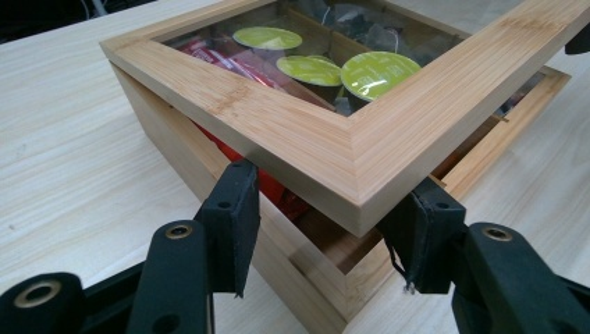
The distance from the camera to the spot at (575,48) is 18.2 cm.
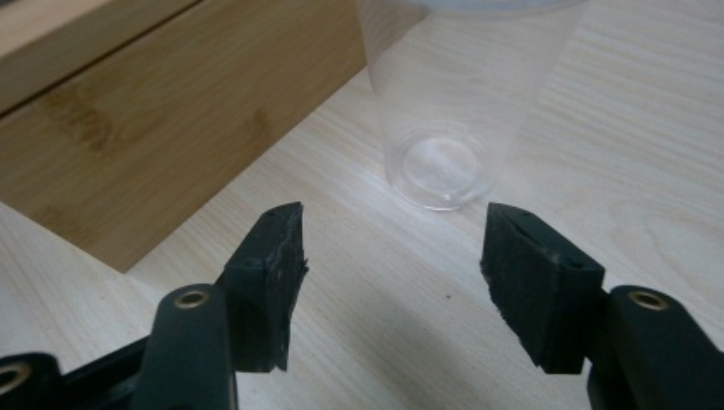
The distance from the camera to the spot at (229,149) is 16.5 cm.
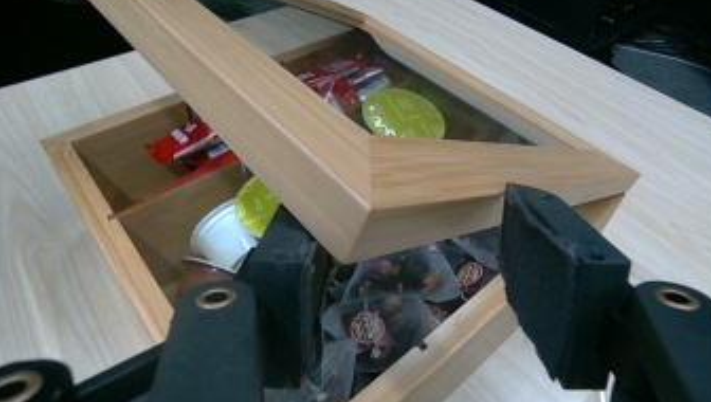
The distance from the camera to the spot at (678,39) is 185.2 cm.
